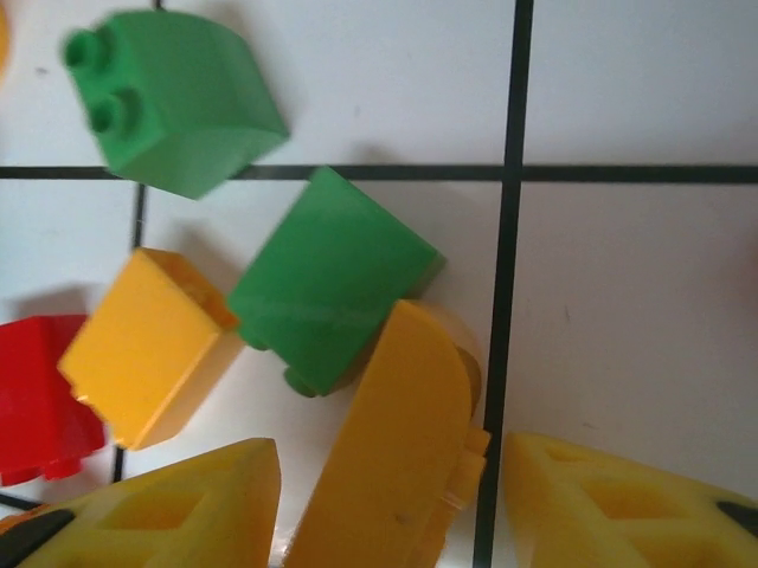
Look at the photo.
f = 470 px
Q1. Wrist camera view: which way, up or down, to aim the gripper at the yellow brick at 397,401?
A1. up

